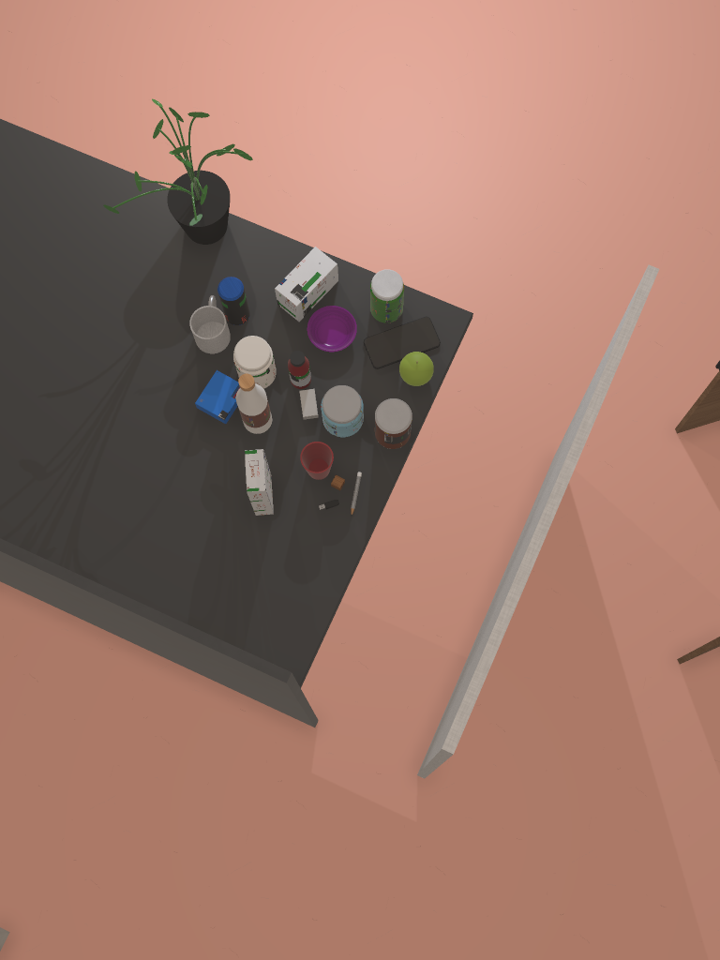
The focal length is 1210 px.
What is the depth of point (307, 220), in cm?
338.1
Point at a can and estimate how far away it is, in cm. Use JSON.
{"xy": [233, 300], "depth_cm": 244.1}
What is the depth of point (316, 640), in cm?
238.2
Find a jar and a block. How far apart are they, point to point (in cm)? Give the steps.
Jar: pixel (342, 411), depth ≈ 240.9 cm
Block: pixel (308, 404), depth ≈ 249.6 cm
Offset in the image plane ≈ 7.3 cm
Depth offset = 249.6 - 240.9 = 8.7 cm
Distance = sqrt(offset in the image plane^2 + depth offset^2) = sqrt(7.3^2 + 8.7^2) = 11.4 cm
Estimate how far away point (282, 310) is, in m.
2.573
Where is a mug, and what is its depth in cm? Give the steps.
Location: (210, 328)
Edge pixels: (202, 307), (218, 352)
Apparent size = sqrt((218 - 202)^2 + (352 - 307)^2) = 48 px
Real size ≈ 9.8 cm
Distance from the camera = focal length * real size / apparent size = 1210 * 9.8 / 48 = 247.0 cm
